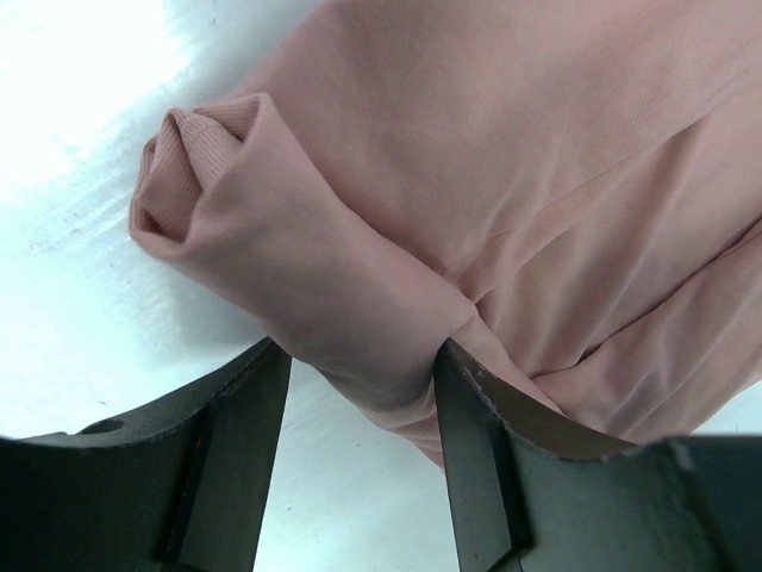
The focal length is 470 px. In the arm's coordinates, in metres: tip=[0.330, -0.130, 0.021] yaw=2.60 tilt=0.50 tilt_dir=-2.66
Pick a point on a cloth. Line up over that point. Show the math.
Cloth: pixel (522, 179)
Where the gripper would land: (360, 344)
Error right in the picture ≈ 0.050 m
Error up in the picture ≈ 0.050 m
Picture right, in the arm's axes = (cos(yaw), sin(yaw)) = (cos(2.60), sin(2.60)) = (-0.857, 0.516)
Picture up, in the arm's axes = (-sin(yaw), cos(yaw)) = (-0.516, -0.857)
Move = error right × picture right + error up × picture up = 0.050 × (-0.857, 0.516) + 0.050 × (-0.516, -0.857) = (-0.069, -0.017) m
Target = tip + move = (0.330, -0.130) + (-0.069, -0.017) = (0.261, -0.147) m
Distance to move = √((-0.069)² + (-0.017)²) = 0.071 m
Lined up already (within 0.02 m)? 0.071 ≥ 0.02, so no
